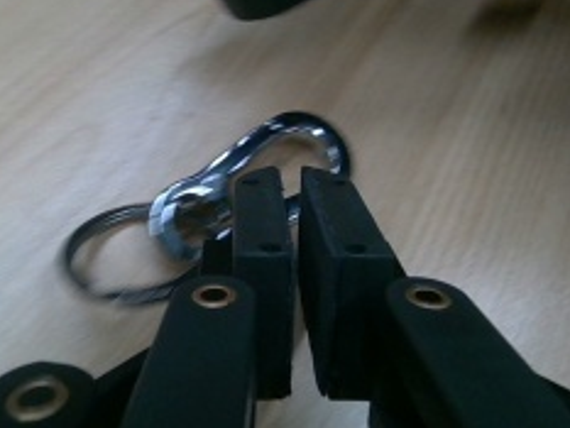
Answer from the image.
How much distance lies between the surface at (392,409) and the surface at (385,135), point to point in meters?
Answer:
around 0.077 meters
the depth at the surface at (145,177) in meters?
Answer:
around 0.115 meters
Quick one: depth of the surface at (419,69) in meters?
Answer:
around 0.143 meters
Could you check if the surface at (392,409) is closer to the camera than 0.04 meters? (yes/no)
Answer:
no
